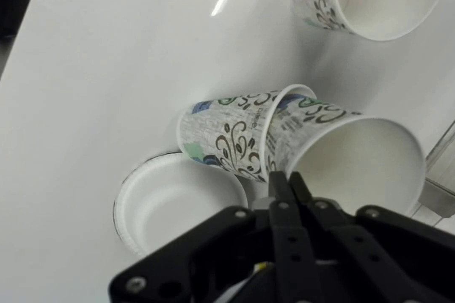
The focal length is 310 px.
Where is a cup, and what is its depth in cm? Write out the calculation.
Position in the image: (373, 168)
Opposite edges: (266, 135), (423, 182)
Span in the image = √((423 - 266)² + (182 - 135)²) = 164 px
Real span ≈ 10.0 cm
Depth = focal length × real span / span in the image = 310 × 10.0 / 164 = 18.9 cm
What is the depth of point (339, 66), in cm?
34.4
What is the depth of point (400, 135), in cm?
18.8
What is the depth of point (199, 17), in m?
0.300
